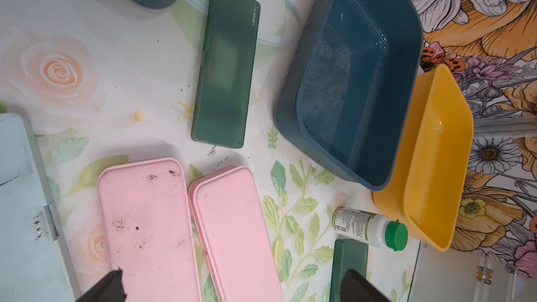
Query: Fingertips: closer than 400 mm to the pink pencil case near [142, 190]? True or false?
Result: True
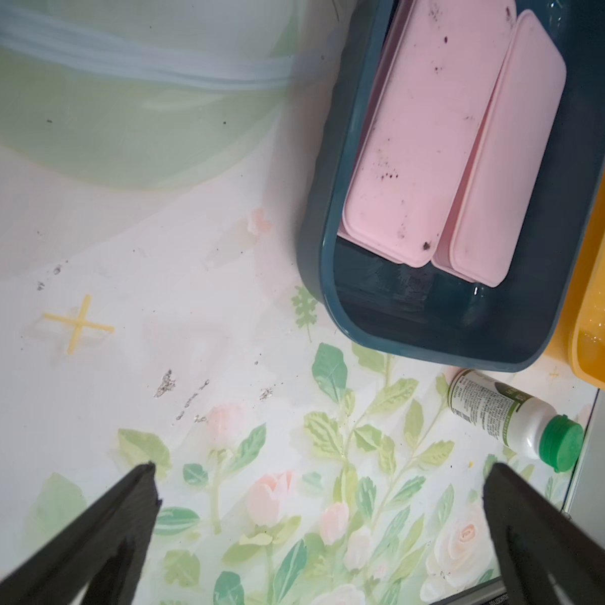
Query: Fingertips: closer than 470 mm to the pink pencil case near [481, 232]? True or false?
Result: True
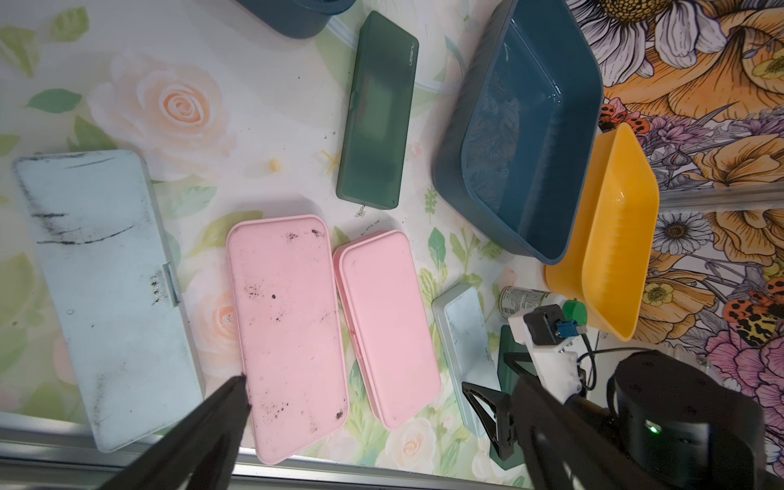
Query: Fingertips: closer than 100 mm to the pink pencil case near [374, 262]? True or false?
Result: False
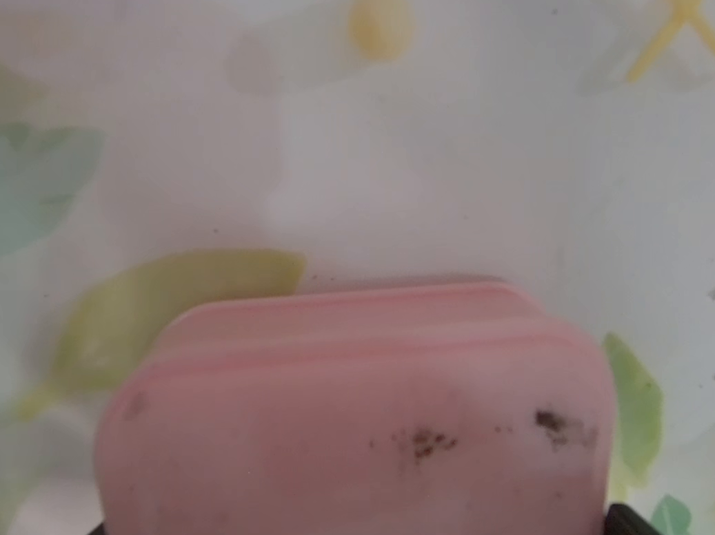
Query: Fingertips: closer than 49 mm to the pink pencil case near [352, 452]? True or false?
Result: True
